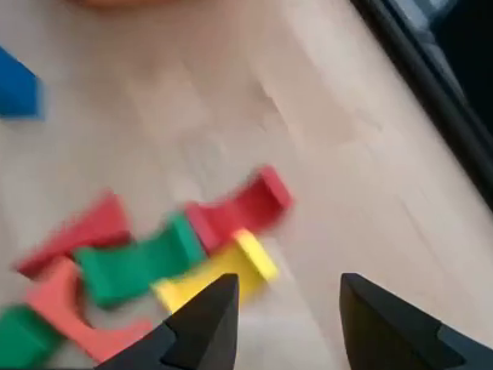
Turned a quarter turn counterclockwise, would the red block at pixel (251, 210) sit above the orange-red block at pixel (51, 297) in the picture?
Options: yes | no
yes
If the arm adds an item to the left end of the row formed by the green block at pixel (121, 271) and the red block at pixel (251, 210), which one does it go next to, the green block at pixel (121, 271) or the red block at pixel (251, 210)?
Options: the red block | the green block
the green block
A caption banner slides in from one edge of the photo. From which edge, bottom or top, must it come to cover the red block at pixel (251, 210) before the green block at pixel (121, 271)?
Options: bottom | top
top
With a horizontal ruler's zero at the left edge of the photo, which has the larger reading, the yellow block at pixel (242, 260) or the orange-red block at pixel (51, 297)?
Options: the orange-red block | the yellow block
the yellow block
